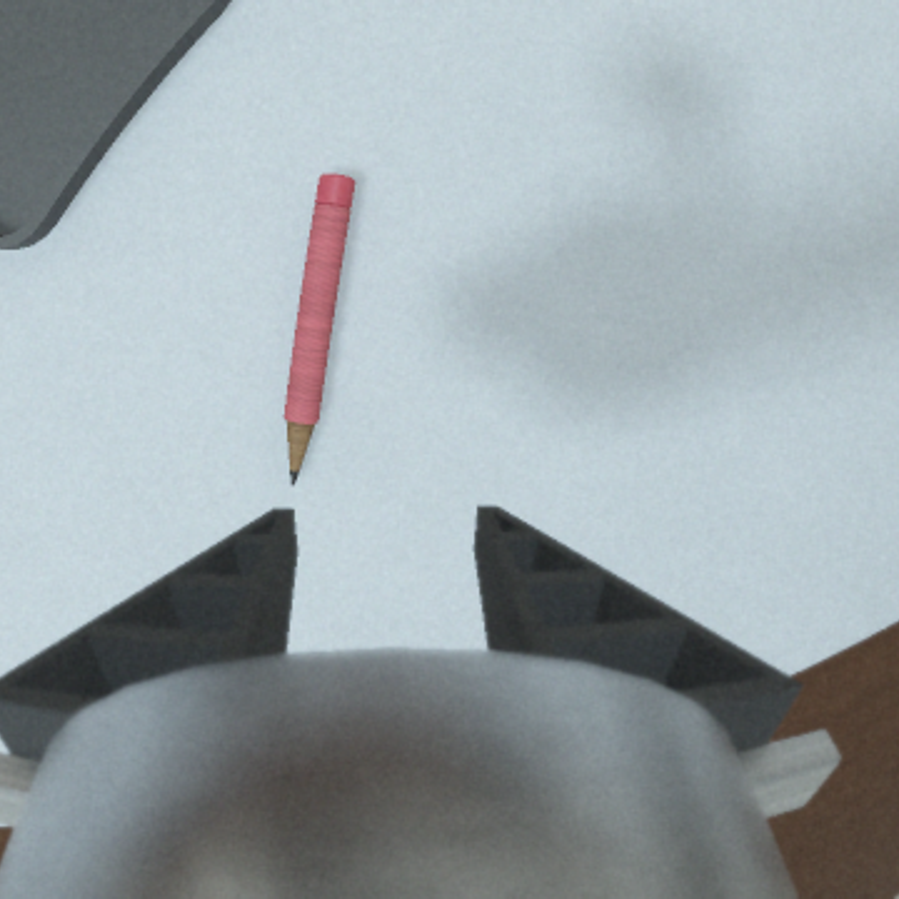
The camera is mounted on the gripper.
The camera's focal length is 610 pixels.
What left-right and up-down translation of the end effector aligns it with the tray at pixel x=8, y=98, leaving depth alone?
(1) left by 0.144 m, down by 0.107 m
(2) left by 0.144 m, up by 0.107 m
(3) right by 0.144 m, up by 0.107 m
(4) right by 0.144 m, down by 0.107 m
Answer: 2
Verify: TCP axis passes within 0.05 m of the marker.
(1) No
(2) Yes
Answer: 2
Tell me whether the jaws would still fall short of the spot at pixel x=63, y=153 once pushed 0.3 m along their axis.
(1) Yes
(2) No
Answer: 2
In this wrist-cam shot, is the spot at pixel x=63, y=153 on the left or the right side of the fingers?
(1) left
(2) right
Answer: 1
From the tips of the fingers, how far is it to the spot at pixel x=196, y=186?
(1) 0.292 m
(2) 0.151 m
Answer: 2
